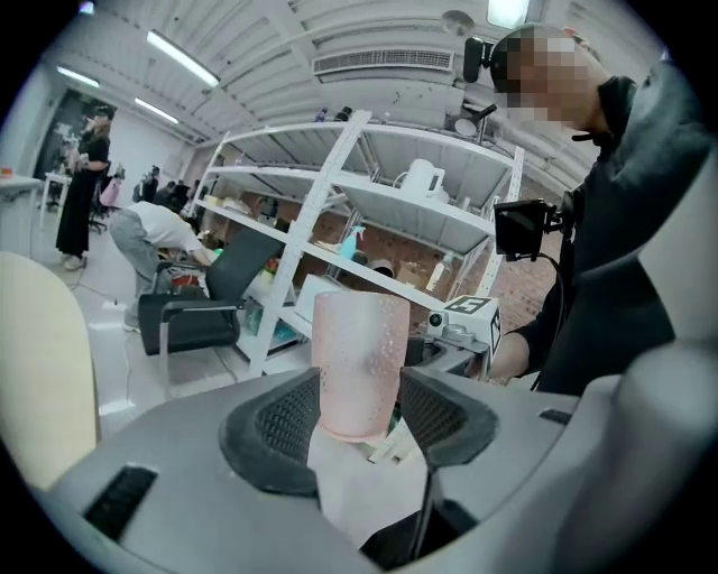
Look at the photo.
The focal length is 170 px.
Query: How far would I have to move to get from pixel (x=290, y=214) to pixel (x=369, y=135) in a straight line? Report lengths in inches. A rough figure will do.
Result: Around 52 inches, point to point.
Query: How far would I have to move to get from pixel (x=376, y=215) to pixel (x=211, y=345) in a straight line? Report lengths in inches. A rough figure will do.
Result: Around 57 inches, point to point.
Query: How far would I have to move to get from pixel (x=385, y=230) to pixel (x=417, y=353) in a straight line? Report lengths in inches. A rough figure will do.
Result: Around 59 inches, point to point.
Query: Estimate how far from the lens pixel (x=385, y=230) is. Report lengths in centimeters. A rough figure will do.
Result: 154 centimeters from the camera.
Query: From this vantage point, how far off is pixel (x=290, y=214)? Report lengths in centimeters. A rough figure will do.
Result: Approximately 190 centimeters.
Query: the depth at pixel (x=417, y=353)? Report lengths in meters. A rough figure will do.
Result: Maybe 0.20 meters.
